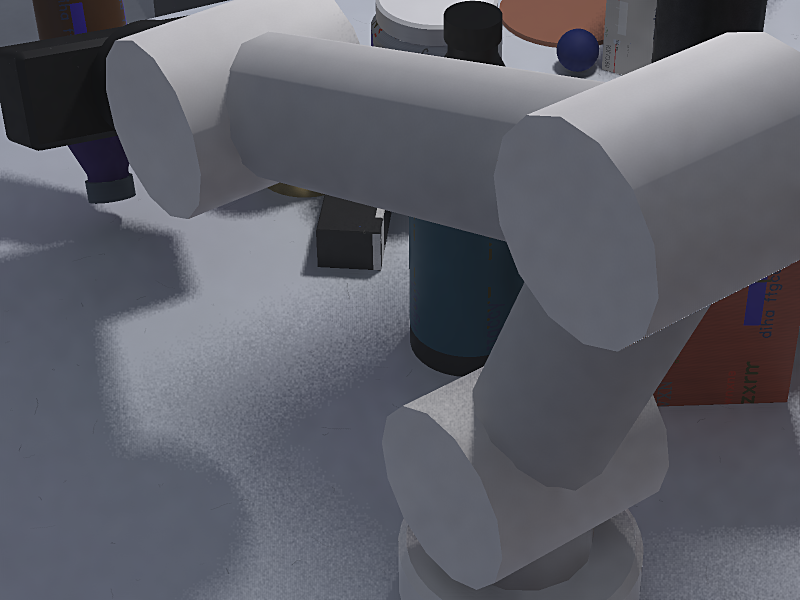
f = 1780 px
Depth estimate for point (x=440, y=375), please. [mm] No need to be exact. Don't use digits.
One thousand twelve millimetres
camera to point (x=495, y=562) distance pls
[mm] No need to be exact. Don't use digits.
Seven hundred eighty-four millimetres
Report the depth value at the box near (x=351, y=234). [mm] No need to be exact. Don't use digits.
One thousand seventy-five millimetres
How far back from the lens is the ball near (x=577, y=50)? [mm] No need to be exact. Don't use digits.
One thousand two hundred fifty-two millimetres
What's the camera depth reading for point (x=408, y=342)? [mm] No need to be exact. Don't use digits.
One thousand thirty-six millimetres
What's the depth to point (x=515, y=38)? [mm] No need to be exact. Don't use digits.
One thousand three hundred eleven millimetres
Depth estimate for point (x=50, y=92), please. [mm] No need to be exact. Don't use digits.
Nine hundred seventy-four millimetres
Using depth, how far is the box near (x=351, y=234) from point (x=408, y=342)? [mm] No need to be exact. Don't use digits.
Eighty-three millimetres
